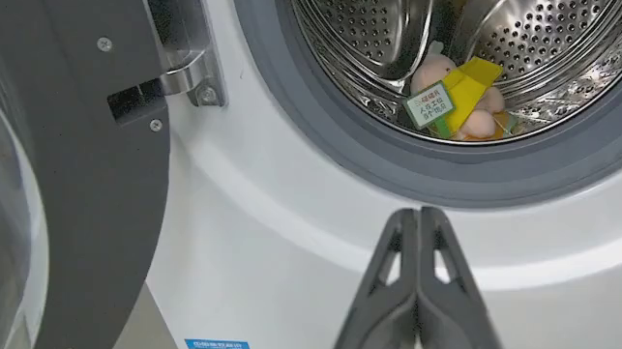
Check whether the distance from the camera to the plush animal at (453, 96) exceeds 100 centimeters. Return a boolean. -> False
Check whether the distance from the camera to the spot at pixel (305, 189) exceeds 80 centimeters. Return a boolean. -> False
Check whether the distance from the camera to the spot at pixel (268, 194) exceeds 71 centimeters. Return a boolean. -> False
